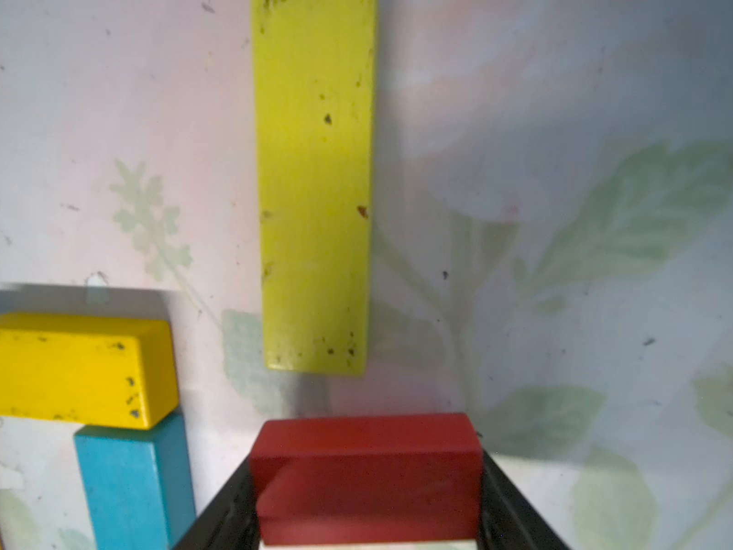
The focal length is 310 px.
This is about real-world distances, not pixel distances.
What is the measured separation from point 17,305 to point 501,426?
17.0cm

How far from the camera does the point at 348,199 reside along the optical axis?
0.077m

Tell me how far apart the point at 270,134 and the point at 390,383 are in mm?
76

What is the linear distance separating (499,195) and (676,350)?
6.8 centimetres

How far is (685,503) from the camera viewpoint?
0.102m

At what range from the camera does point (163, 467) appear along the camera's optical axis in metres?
0.098

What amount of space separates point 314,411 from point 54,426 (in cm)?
10.3

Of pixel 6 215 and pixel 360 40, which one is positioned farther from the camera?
pixel 6 215

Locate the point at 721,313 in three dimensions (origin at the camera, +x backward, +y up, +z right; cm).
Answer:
(-9.0, -1.0, 9.9)

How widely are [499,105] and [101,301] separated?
135 mm

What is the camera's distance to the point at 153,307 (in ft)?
0.329

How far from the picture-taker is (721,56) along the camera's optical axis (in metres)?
0.078

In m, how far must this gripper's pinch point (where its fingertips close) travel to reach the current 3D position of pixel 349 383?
0.020

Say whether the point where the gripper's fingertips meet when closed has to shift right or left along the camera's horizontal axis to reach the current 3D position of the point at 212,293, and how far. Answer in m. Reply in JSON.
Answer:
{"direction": "left", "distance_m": 0.047}

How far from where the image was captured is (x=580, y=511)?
4.13 inches

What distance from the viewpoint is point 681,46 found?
78 mm

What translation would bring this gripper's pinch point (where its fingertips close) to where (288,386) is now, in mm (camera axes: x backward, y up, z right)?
(-9, 17, -24)

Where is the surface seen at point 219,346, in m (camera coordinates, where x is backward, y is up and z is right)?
(-0.102, -0.022, -0.050)

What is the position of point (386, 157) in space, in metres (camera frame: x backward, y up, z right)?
(-0.087, 0.030, 0.006)

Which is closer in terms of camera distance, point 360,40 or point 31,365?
point 360,40

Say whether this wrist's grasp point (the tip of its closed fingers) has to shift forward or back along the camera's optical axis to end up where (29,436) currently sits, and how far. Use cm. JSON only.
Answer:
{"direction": "forward", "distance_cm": 2.0}

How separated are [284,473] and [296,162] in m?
0.073

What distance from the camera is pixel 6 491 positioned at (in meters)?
0.120

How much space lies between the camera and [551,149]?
8.4cm

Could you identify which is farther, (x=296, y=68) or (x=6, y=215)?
(x=6, y=215)
